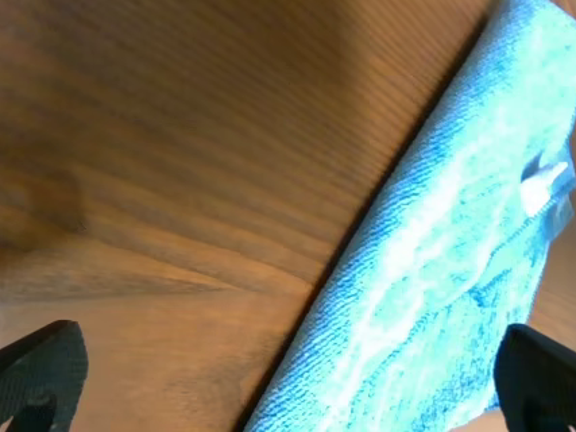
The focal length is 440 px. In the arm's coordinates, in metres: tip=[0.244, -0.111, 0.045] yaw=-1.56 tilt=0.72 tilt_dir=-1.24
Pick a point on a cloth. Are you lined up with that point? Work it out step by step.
Cloth: at (386, 369)
Spot straight below the gripper: (162, 258)
Offset right in the picture ≈ 0.108 m
Offset up in the picture ≈ -0.084 m
Picture right, in the arm's axes = (cos(yaw), sin(yaw)) = (cos(-1.56), sin(-1.56)) = (0.011, -1.000)
Picture up, in the arm's axes = (-sin(yaw), cos(yaw)) = (1.000, 0.011)
Move = offset right × picture right + offset up × picture up = 0.108 × (0.011, -1.000) + (-0.084) × (1.000, 0.011) = (-0.083, -0.109) m
Goal = tip + move = (0.244, -0.111) + (-0.083, -0.109) = (0.161, -0.220) m
Length of the move = √((-0.083)² + (-0.109)²) = 0.137 m
Lined up (within 0.02 m)? 0.137 ≥ 0.02, so no
